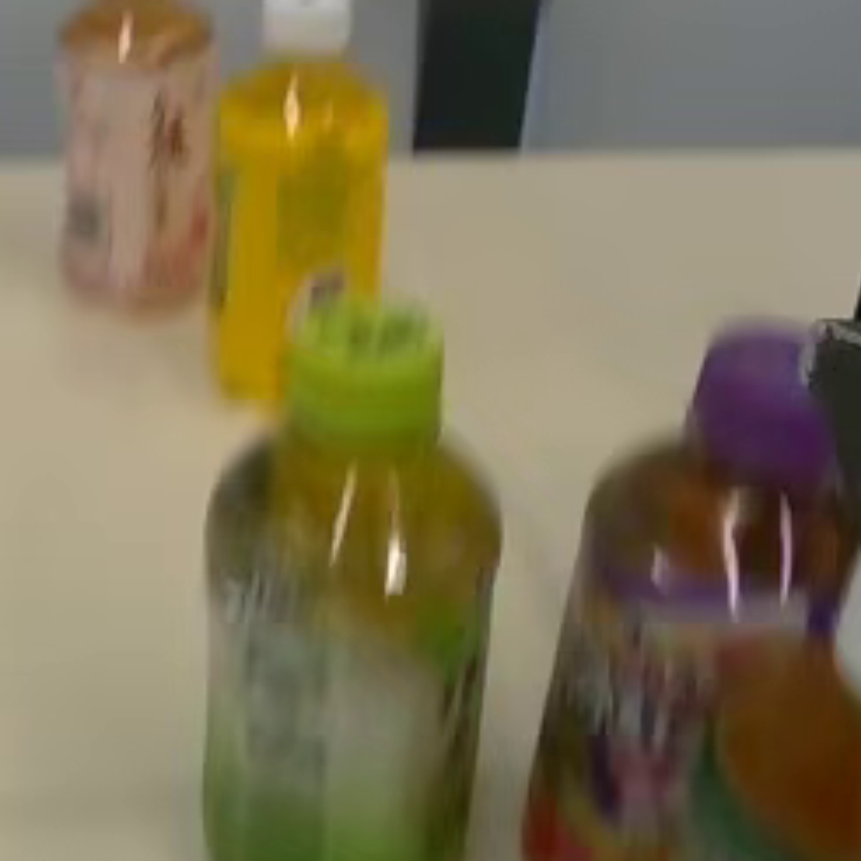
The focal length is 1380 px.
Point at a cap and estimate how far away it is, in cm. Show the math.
Position in the image: (309, 5)
Edges: (264, 15), (351, 15)
Size in the image = 351 - 264 = 87 px
True size ≈ 2.8 cm
Distance from the camera = focal length × true size / size in the image = 1380 × 2.8 / 87 = 44.4 cm
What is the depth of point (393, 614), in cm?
27.2
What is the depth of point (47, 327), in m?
0.549
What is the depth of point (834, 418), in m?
0.101
